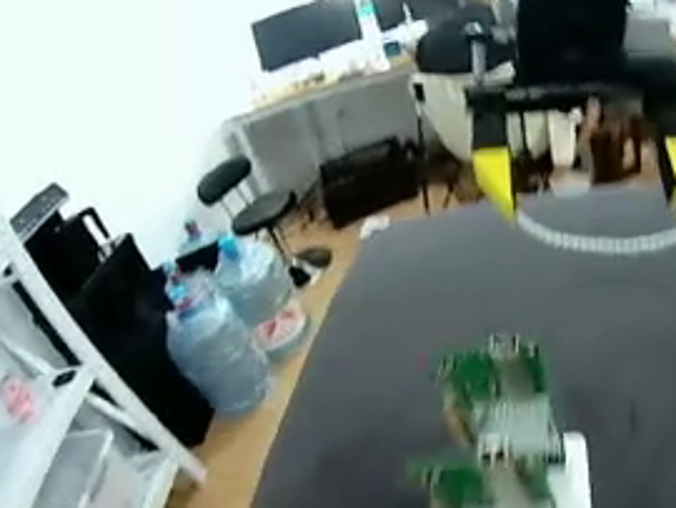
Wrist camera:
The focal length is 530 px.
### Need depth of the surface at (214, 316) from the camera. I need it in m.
1.697 metres

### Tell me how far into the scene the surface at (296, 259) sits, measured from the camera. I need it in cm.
256.5 centimetres

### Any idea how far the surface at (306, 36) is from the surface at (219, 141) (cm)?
73.8 centimetres

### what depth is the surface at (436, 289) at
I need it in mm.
605 millimetres

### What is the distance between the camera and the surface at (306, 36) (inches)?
110.8 inches

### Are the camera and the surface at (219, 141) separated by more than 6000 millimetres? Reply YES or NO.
NO

